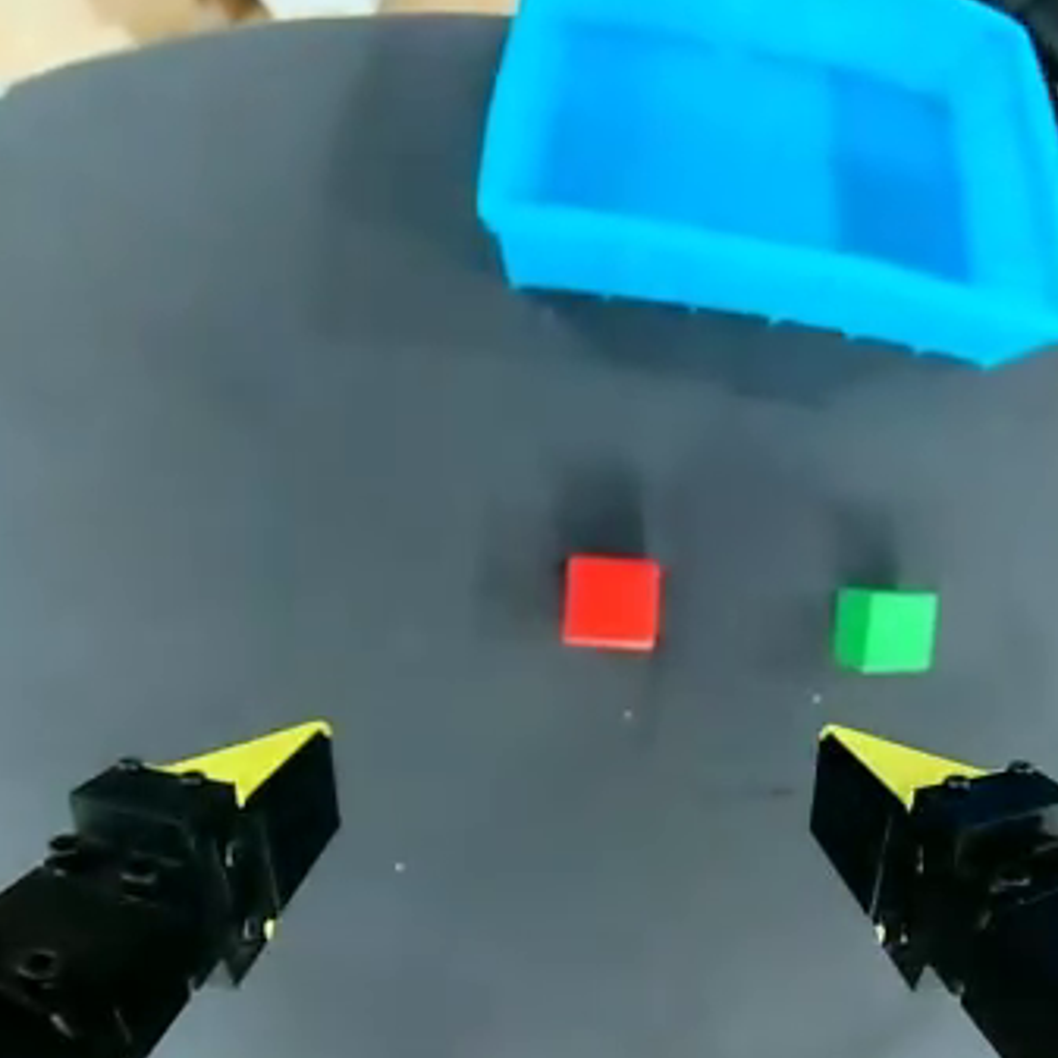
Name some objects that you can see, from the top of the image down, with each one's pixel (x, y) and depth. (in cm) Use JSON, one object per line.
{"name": "red cube", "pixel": [610, 604], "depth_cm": 22.1}
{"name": "green cube", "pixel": [877, 632], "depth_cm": 22.4}

